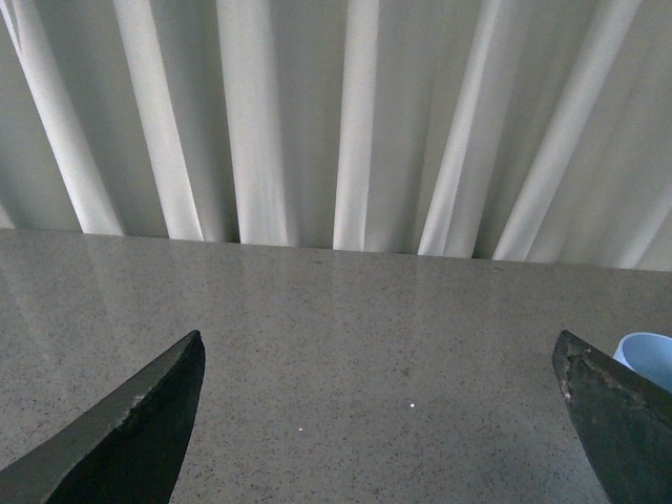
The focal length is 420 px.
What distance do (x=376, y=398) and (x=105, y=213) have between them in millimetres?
535

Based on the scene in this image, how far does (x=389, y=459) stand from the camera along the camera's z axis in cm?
36.5

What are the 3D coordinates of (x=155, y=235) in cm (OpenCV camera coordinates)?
(-31.6, -3.9, 73.4)

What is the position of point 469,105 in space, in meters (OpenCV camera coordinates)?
(0.164, -0.186, 0.507)

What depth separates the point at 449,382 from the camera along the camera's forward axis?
44.2cm

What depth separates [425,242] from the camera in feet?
2.164

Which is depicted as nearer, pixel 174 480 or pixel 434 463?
pixel 174 480

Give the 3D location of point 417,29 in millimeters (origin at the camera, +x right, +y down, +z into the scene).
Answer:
(99, -276, 504)

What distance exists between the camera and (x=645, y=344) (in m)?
0.369

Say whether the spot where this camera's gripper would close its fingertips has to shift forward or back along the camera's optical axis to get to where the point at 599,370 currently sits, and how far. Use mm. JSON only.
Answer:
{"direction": "back", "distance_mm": 19}

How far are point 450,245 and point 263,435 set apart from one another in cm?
41.0

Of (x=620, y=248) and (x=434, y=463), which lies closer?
(x=434, y=463)

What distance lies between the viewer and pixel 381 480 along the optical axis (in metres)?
0.349

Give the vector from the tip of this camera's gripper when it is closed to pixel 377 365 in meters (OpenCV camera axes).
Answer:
(0.037, 0.097, 0.359)

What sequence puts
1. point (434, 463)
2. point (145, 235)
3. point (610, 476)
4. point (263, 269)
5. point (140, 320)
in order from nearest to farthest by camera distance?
point (610, 476) < point (434, 463) < point (140, 320) < point (263, 269) < point (145, 235)

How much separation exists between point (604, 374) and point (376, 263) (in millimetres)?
567

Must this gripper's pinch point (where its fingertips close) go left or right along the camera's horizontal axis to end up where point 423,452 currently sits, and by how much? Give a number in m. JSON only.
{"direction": "right", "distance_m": 0.070}

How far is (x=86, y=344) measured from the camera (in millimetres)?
480

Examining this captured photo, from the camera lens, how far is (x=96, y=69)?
22.58 inches

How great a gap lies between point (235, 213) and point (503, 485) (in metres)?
0.537

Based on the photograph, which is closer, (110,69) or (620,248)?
(110,69)

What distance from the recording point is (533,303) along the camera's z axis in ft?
1.851

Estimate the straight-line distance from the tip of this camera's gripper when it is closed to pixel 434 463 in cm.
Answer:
31.5

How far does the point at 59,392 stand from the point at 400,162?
49.5cm

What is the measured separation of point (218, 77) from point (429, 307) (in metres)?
0.418

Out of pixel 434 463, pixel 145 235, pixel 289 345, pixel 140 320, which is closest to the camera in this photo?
pixel 434 463

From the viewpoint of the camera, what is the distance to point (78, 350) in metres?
0.473
